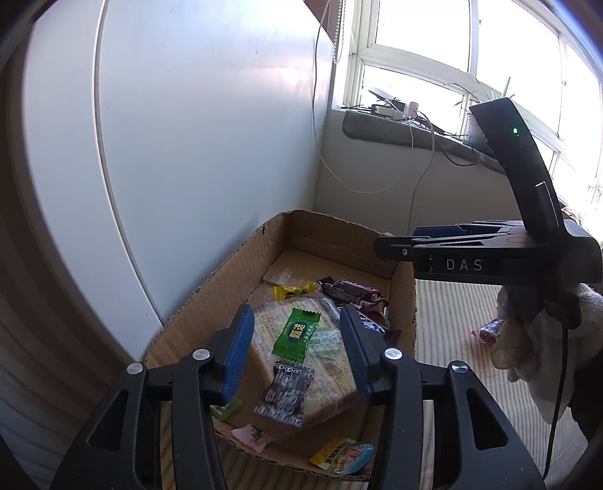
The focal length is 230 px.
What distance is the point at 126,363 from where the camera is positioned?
0.11m

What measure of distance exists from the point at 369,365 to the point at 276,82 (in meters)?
0.30

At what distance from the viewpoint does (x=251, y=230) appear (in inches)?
11.43

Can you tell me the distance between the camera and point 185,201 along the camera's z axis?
152 millimetres

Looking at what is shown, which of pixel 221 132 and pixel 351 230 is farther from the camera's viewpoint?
pixel 351 230

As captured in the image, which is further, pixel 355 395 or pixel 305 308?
pixel 305 308

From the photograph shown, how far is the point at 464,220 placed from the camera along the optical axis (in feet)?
1.90

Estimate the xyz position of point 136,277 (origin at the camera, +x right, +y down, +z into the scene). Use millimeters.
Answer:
(-96, 16, 114)

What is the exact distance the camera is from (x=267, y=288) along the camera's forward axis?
26.4 cm

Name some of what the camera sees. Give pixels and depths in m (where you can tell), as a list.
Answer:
- yellow packet [292,291]
- shallow cardboard box [225,279]: 0.206 m
- yellow-blue packet [345,454]
- red-wrapped candy [490,332]
- newsprint-wrapped packet [332,372]: 0.154 m
- black packet [285,392]: 0.126 m

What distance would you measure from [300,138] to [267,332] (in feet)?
1.15

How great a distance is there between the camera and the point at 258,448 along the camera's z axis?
10.2cm

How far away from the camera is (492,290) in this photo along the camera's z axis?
291 mm

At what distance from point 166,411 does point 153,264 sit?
12.1 cm

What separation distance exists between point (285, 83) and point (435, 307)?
0.36 m

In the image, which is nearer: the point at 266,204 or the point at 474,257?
the point at 474,257

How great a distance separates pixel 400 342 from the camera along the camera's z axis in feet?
0.58

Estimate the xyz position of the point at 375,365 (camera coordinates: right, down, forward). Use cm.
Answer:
(2.7, 3.9, 6.9)
